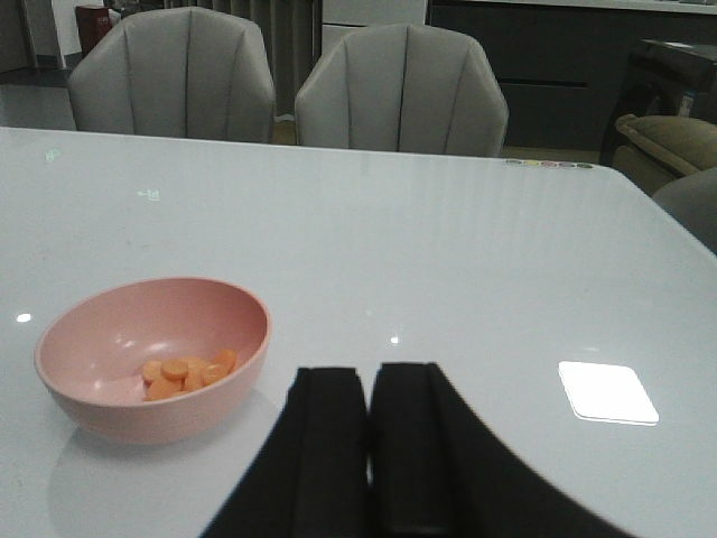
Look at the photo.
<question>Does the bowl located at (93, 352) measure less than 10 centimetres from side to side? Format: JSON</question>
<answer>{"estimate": false}</answer>
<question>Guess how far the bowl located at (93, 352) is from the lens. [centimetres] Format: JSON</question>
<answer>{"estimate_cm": 35.5}</answer>
